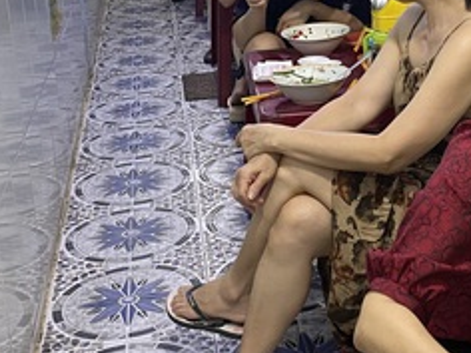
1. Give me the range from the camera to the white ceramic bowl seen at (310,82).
2.85 m
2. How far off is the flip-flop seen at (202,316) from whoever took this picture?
2.87 m
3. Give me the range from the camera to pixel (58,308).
3.02 m
